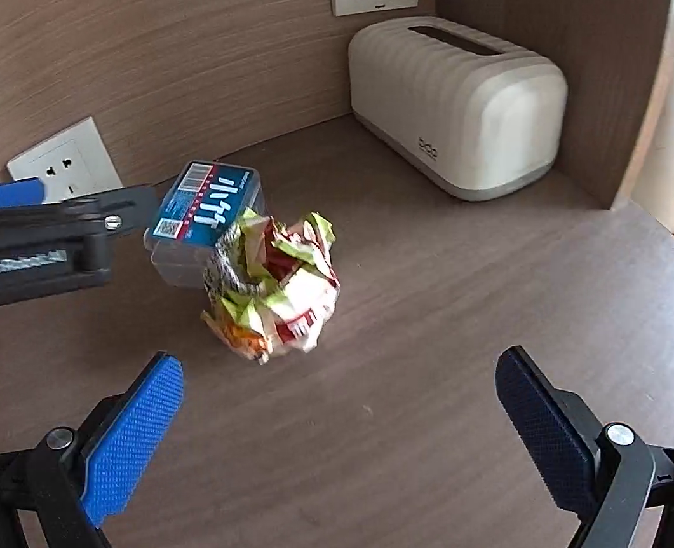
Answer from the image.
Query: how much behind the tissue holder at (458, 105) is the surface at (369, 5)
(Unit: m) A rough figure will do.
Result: 0.07 meters
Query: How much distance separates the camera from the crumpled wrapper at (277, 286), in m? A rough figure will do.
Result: 0.16 meters
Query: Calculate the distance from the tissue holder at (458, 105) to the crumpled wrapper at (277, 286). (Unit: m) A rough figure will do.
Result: 0.15 meters
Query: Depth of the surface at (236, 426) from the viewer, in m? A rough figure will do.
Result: 0.17 meters
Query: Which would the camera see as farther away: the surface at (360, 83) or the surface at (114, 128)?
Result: the surface at (360, 83)
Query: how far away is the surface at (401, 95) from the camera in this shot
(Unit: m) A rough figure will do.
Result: 0.26 meters
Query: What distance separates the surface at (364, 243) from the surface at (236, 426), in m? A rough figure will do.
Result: 0.13 meters
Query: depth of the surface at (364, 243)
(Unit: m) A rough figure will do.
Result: 0.25 meters
